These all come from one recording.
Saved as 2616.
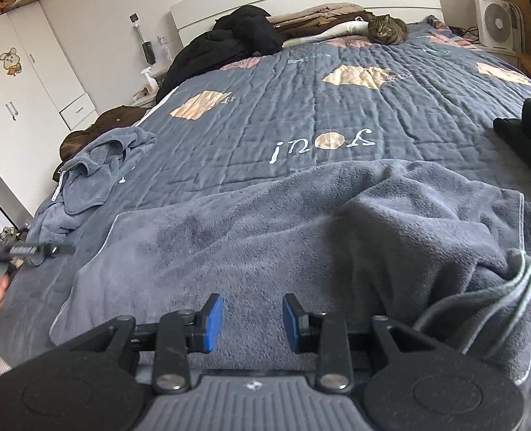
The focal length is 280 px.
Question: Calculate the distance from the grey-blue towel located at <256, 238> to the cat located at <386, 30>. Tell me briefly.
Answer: About 1172 millimetres, straight-line.

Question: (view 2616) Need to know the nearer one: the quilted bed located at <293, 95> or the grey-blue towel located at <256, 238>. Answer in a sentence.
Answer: The nearer one is the grey-blue towel.

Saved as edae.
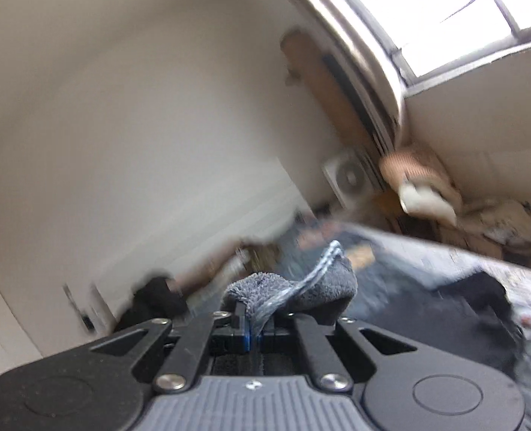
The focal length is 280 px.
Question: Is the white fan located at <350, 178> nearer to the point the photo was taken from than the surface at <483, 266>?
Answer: No

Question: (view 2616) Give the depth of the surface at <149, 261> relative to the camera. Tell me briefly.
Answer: Around 341 millimetres.

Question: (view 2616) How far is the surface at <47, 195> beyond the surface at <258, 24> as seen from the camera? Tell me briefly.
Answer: 470 millimetres behind.

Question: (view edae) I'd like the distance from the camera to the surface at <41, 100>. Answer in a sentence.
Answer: Its depth is about 1626 millimetres.

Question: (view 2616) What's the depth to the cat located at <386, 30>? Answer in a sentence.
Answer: The camera is 929 millimetres from the cat located at <386, 30>.

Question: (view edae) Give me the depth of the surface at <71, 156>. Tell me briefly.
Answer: Somewhere near 1760 millimetres.

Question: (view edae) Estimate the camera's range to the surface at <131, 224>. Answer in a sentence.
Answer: It's about 1876 millimetres away.

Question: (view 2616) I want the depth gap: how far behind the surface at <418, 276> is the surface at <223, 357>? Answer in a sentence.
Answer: The surface at <223, 357> sits 61 millimetres further back.

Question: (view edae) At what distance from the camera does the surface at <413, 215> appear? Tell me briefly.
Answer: Somewhere near 1058 millimetres.

